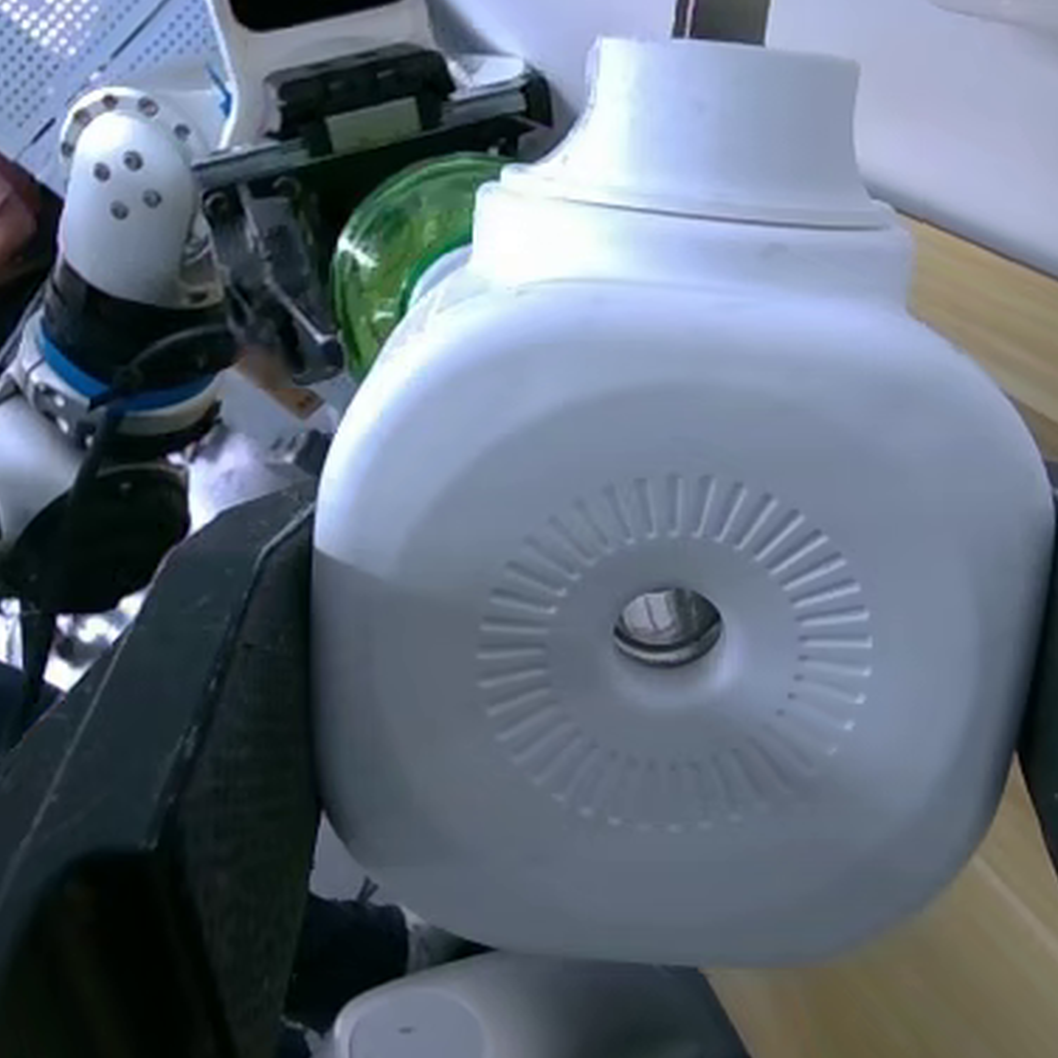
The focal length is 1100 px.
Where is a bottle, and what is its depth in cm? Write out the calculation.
Pixel: (685, 530)
Endpoints: (644, 962), (727, 45)
Span in pixels = √((727 - 644)² + (962 - 45)²) = 921 px
Physical span ≈ 7.4 cm
Depth = focal length × physical span / span in pixels = 1100 × 7.4 / 921 = 8.8 cm
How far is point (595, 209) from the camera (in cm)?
8.4
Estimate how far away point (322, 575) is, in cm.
8.4
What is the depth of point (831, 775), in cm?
8.6
